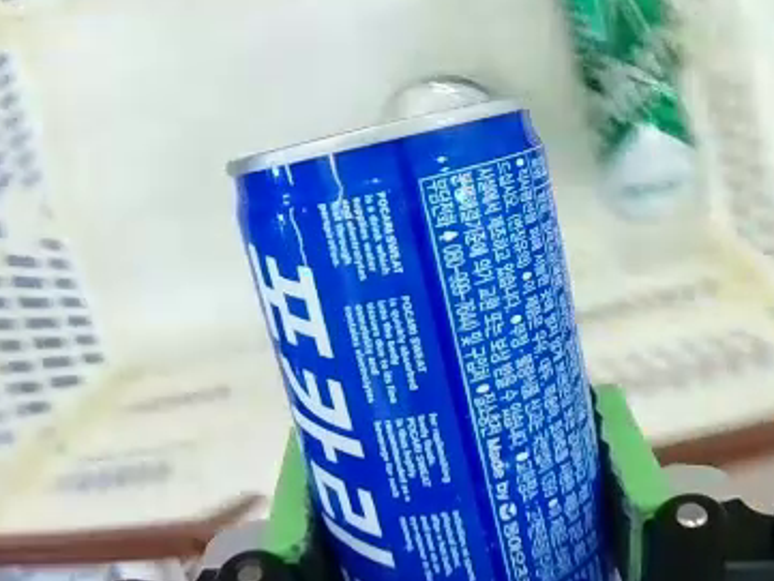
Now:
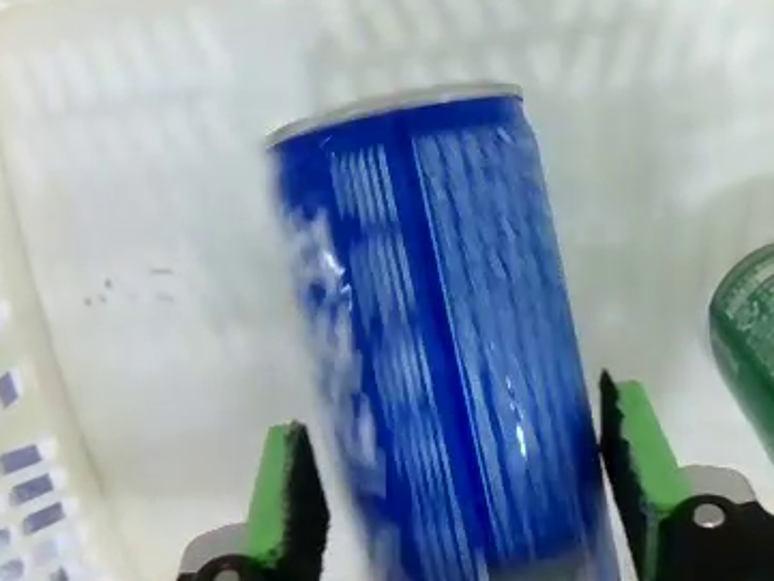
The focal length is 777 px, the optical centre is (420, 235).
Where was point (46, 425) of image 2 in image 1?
[66, 236]
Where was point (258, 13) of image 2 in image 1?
out of view
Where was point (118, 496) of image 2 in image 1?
[109, 285]
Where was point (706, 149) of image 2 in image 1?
[400, 26]
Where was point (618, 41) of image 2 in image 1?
out of view
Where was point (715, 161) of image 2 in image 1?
[406, 32]
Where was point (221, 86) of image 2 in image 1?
[153, 31]
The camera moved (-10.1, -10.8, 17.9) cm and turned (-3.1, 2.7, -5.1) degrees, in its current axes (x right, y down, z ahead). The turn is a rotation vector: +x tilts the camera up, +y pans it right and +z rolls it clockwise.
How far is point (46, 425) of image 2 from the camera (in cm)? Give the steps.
Match in image 1: (66, 236)
Lens distortion: too large to triangulate
Estimated depth ≈ 24.2 cm
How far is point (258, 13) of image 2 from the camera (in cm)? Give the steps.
Match in image 1: out of view, so can't triangulate
Estimated depth ≈ 21.2 cm
